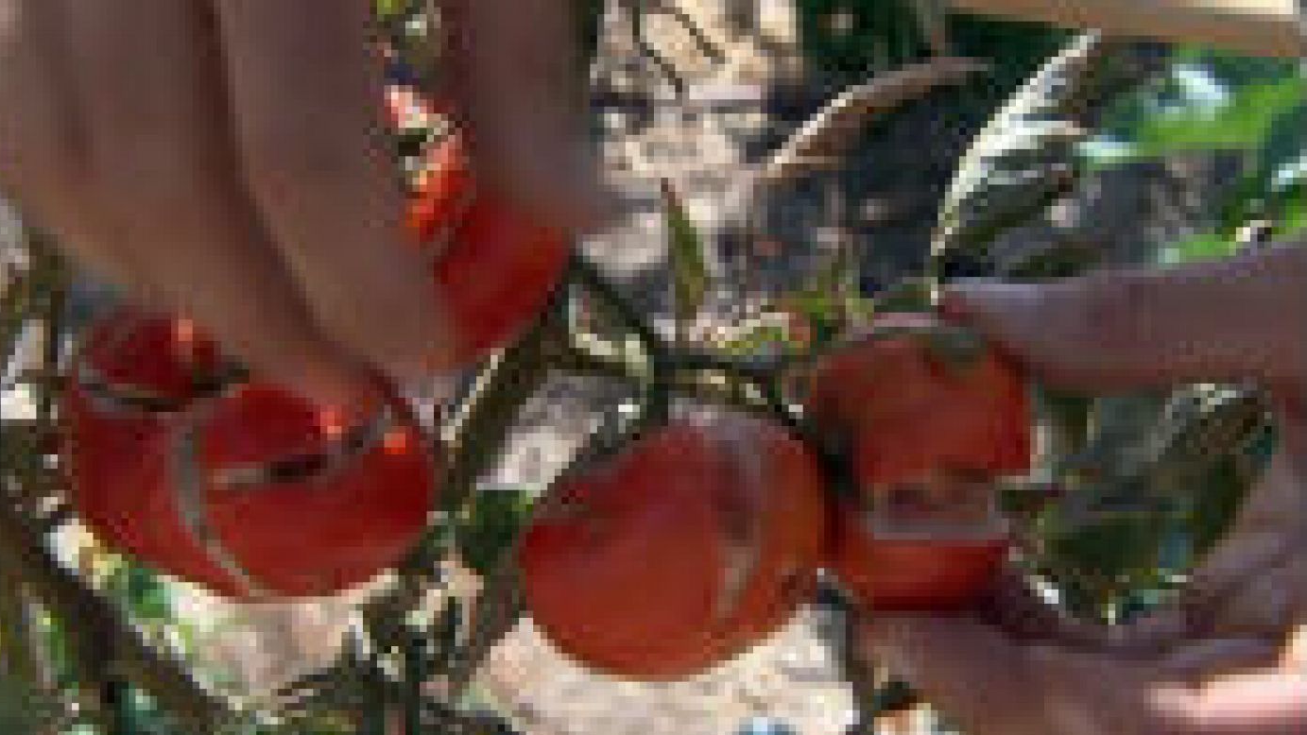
Held next to each other, which is bigger, the green leaf at (1034, 143) or the tomato cluster at (608, 520)?
=> the tomato cluster
Tell me how far into the scene the tomato leaf at (684, 262) sits, measured from the camera. (Unit: meters)
=> 0.718 meters
Compared to 0.1 meters, is the ripe red tomato at (677, 549) wider? (yes/no)
=> no
